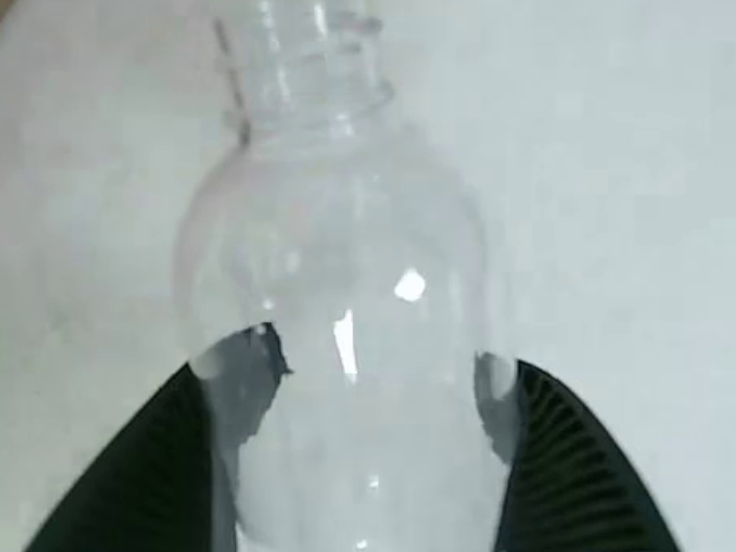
> How far from the camera would you say the point at <572, 32> is, in inches? Number only.
7.3
> Tell me the distance from the viewpoint to the point at <171, 297>. [inches] Number only.
7.2
> How far away from the viewer does the point at <251, 18> sit, in inches? Number only.
6.7
